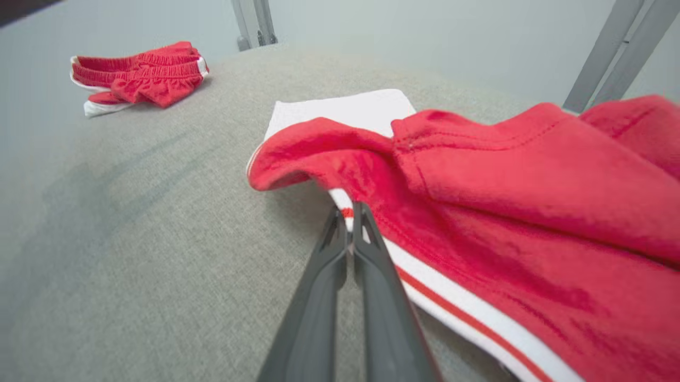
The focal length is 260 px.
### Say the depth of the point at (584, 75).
Roughly 45 centimeters.

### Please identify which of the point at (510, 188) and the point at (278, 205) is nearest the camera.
The point at (510, 188).

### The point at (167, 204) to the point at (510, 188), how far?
Roughly 22 centimeters.

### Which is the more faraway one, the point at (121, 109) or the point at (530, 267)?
The point at (121, 109).

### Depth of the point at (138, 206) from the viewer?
Roughly 19 centimeters.

